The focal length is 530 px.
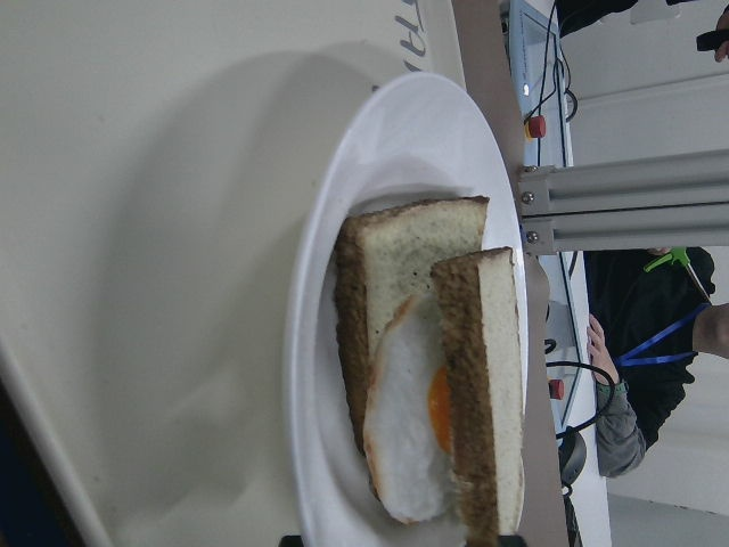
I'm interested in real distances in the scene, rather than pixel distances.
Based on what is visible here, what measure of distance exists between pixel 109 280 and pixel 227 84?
0.075 meters

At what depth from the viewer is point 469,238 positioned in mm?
243

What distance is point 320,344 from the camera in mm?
184

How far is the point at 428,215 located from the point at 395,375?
66 mm

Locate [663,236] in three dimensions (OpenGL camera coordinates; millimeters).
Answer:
(212, 29, -376)

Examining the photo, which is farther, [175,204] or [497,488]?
[497,488]

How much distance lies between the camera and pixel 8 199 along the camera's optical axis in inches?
4.64

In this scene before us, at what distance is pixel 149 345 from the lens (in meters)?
0.147

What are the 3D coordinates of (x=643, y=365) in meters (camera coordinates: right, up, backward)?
(0.672, -0.214, -1.280)

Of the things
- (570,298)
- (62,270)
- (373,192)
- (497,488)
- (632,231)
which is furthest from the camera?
(570,298)

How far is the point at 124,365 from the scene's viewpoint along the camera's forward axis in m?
0.141

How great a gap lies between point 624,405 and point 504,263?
109.4cm

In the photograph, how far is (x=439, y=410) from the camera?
19.3cm

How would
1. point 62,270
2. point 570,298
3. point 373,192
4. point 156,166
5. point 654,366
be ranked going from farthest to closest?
point 654,366
point 570,298
point 373,192
point 156,166
point 62,270

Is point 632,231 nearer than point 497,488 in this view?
No

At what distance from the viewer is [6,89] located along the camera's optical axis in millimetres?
117

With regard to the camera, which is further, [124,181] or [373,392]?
[373,392]

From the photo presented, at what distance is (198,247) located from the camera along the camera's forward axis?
162mm

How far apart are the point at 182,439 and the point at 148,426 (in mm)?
13

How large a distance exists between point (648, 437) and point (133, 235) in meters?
1.354

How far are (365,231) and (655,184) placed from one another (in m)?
0.285

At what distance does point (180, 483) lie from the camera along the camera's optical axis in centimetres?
15.5

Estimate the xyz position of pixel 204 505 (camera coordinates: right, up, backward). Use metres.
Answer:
(-0.049, -0.070, -0.163)
